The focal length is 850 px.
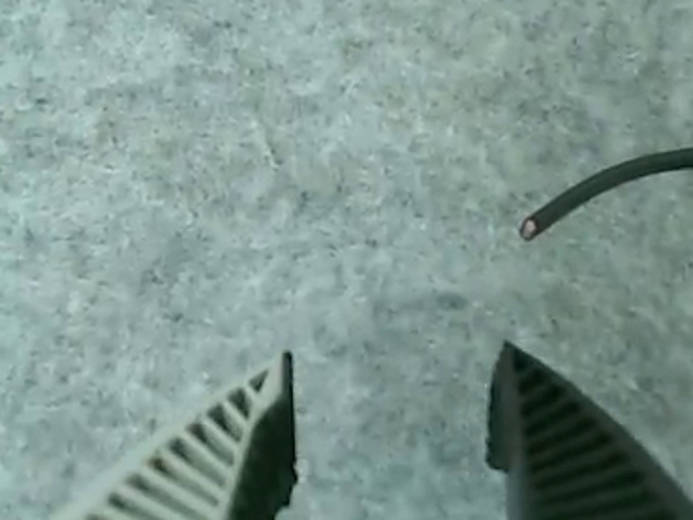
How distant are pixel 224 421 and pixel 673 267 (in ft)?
0.384

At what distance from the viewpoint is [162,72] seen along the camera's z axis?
195 mm

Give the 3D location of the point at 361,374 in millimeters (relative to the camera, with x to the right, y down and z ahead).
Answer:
(3, 24, 180)

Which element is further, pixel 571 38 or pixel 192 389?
pixel 571 38

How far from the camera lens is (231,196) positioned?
0.189 m

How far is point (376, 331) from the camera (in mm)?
182

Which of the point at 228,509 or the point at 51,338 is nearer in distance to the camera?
the point at 228,509

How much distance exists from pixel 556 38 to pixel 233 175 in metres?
0.084

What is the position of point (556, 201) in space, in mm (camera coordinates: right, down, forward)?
(47, -13, 189)

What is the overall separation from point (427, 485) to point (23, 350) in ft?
0.288

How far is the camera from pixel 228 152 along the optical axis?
0.191 metres

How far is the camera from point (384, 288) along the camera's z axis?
184 mm

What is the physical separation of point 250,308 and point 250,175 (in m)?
0.030

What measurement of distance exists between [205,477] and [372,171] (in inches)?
4.08

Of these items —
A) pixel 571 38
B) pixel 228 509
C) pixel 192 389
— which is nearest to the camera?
pixel 228 509

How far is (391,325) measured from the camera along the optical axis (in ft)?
0.598

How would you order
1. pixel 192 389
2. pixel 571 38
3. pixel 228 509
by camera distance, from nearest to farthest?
pixel 228 509
pixel 192 389
pixel 571 38

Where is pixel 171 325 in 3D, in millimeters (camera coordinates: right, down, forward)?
(-37, 14, 181)

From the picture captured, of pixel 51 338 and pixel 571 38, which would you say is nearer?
pixel 51 338

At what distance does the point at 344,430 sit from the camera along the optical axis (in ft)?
0.580

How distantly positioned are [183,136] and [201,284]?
0.114 ft

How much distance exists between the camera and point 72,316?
0.181 metres

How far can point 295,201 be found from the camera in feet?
0.619
